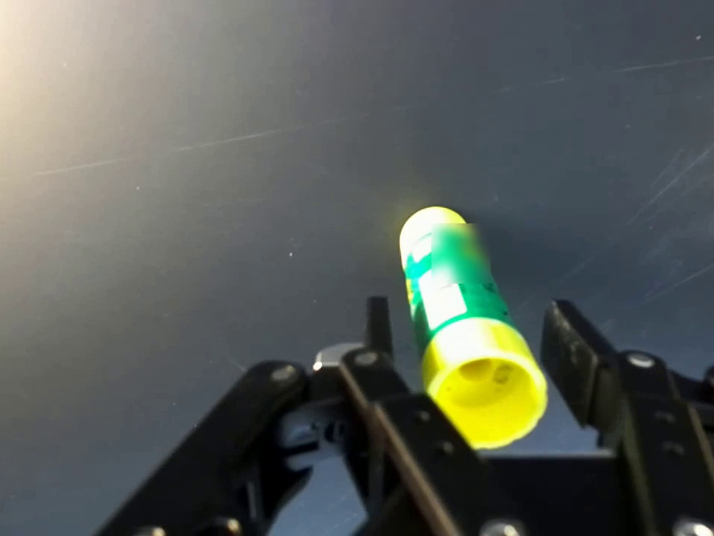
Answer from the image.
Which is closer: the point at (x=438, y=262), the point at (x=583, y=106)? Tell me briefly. Should be the point at (x=438, y=262).
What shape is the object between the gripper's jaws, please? It is cylindrical.
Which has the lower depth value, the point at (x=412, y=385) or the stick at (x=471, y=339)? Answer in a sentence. It's the stick at (x=471, y=339).
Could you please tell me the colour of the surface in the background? The surface is dark grey.
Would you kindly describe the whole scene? A tube-like object, yellow at both ends with a green label around its middle, lies on a dark, lightly scratched surface. The black jaws of a gripper reach in from the bottom of the view, one on either side of the object. A bright glow lights the upper left corner.
